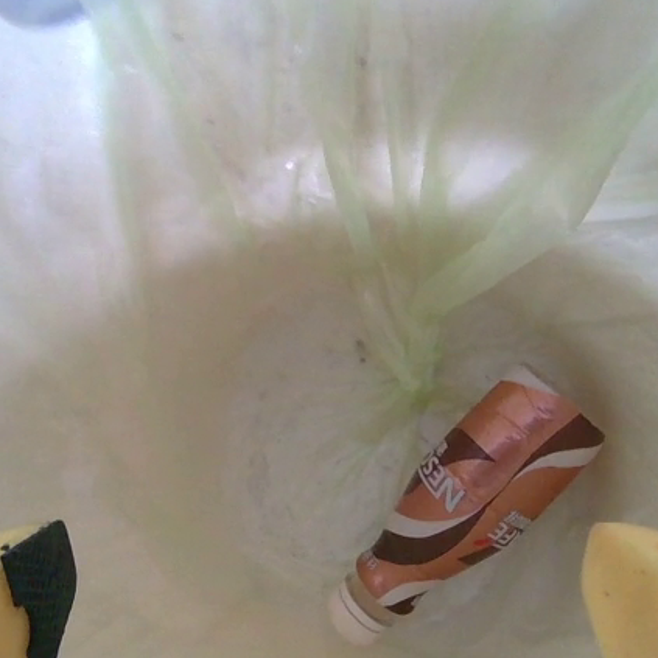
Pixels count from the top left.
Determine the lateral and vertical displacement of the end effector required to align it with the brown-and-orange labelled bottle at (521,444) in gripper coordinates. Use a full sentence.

Aligning the claw with the brown-and-orange labelled bottle at (521,444) in the gripper's own frame takes 9.1 cm right and 10.0 cm down.

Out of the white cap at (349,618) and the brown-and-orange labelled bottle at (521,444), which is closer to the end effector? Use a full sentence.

Between the brown-and-orange labelled bottle and the white cap at (349,618), the end-of-arm tool is nearest to the brown-and-orange labelled bottle.

